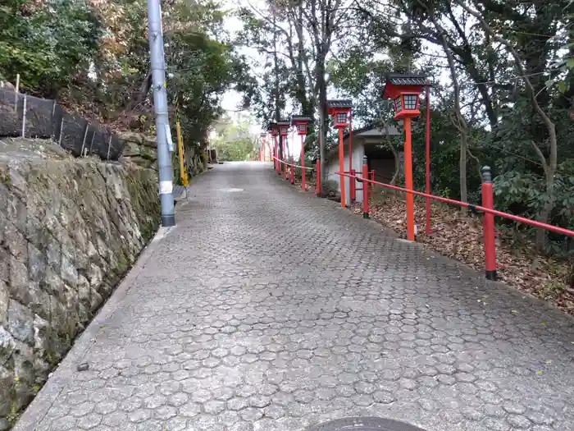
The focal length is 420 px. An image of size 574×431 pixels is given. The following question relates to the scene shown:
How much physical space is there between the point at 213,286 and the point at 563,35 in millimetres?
4126

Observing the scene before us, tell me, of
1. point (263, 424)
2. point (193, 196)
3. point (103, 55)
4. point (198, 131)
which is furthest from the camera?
point (198, 131)

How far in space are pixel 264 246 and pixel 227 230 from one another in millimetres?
1435

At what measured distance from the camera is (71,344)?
3408 millimetres

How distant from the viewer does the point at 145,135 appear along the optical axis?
1112 centimetres

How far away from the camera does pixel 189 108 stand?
62.4 feet

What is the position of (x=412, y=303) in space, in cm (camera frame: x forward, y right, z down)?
(413, 123, 86)

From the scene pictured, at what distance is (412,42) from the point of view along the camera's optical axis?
10.5 meters

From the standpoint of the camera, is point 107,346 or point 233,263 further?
point 233,263

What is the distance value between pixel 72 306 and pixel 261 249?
114 inches

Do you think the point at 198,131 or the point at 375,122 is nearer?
the point at 375,122

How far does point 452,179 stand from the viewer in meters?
11.8

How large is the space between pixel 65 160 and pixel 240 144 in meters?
44.0

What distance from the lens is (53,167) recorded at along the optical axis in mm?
4137

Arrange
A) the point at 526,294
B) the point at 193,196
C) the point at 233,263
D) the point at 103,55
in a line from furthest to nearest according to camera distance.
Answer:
the point at 193,196 > the point at 103,55 > the point at 233,263 > the point at 526,294

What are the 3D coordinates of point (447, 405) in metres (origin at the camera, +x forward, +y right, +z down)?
(2.60, 0.99, 1.17)

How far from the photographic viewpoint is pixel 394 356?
3168 mm

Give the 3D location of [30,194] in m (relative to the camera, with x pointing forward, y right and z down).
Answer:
(3.48, -2.12, -0.17)

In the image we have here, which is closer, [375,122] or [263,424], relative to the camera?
[263,424]

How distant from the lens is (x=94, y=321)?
390 cm

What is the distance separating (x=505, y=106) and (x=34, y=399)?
8255 millimetres

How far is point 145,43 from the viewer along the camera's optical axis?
12094 millimetres

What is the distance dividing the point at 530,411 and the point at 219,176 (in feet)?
59.9
